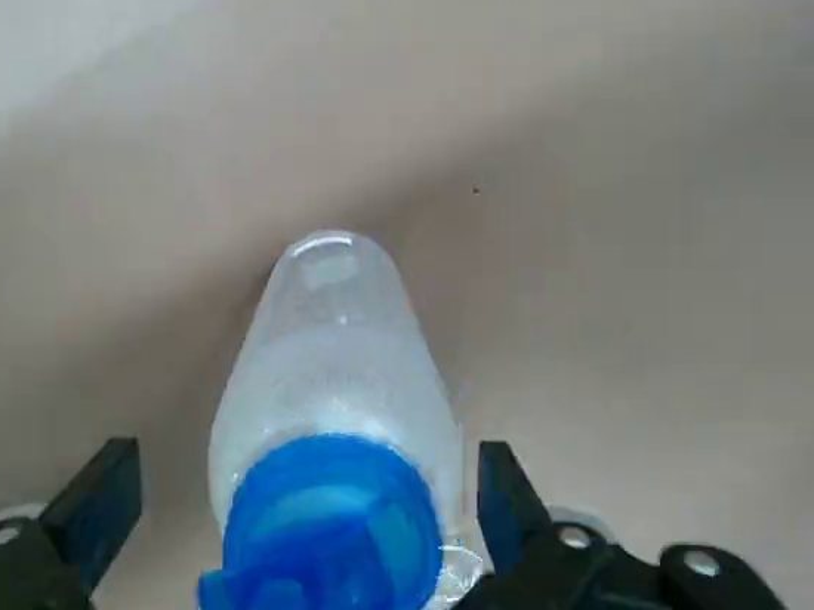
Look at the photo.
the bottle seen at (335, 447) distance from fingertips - 0.6 cm.
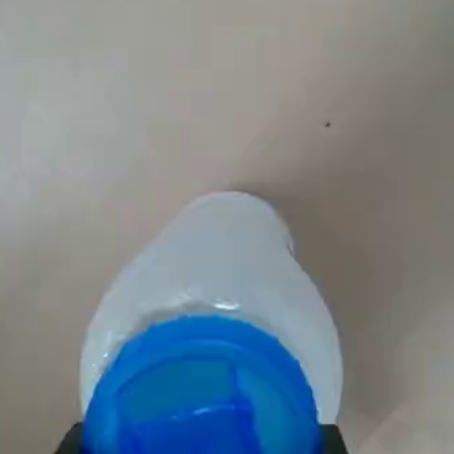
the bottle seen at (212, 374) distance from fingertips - 3.6 cm.
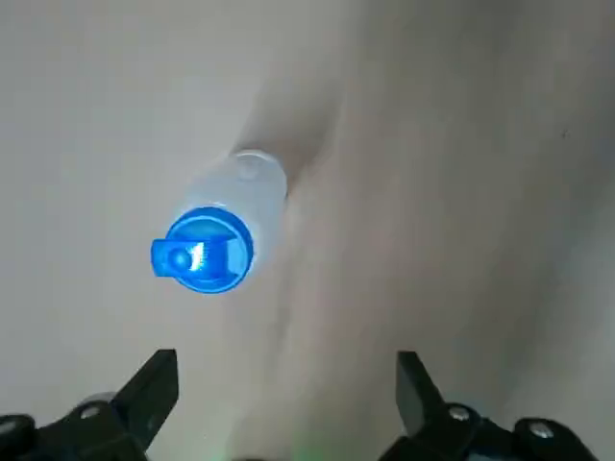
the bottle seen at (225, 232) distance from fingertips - 12.5 cm.
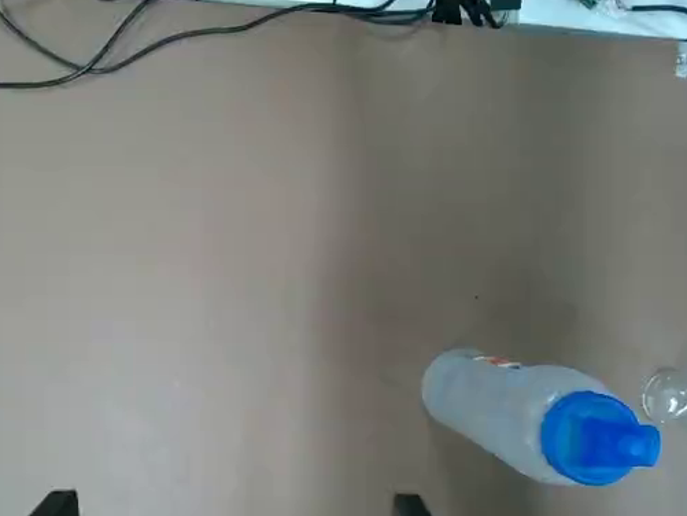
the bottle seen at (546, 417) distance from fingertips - 29.4 cm.
